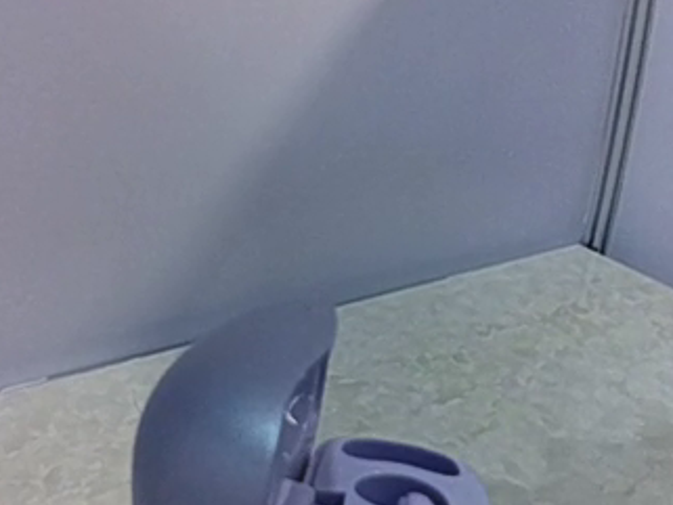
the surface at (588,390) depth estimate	62.5 cm
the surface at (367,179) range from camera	73.7 cm
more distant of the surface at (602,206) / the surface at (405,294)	the surface at (602,206)
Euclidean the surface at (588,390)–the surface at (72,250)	47.7 cm
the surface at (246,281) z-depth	69.3 cm
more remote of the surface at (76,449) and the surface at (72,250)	the surface at (72,250)
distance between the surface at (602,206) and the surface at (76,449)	81.1 cm
